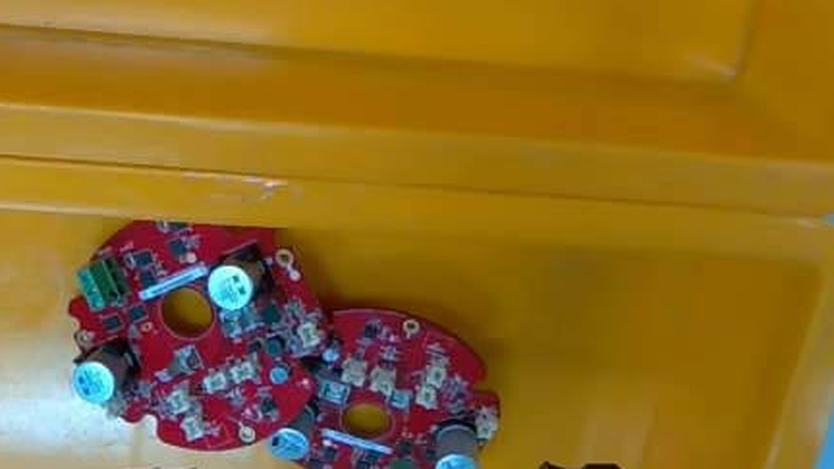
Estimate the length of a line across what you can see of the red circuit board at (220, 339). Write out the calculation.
Real span ≈ 9.1 cm
Edges: (78, 328), (322, 347)
Span in pixels = √((322 - 78)² + (347 - 328)²) = 245 px
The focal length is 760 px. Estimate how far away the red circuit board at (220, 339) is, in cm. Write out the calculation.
Distance from the camera = focal length × real span / span in pixels = 760 × 9.1 / 245 = 28.2 cm
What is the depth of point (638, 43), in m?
0.256
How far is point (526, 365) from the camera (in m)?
0.293
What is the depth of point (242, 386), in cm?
26.8
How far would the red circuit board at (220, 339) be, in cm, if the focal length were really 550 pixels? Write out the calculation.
Distance from the camera = focal length × real span / span in pixels = 550 × 9.1 / 245 = 20.4 cm
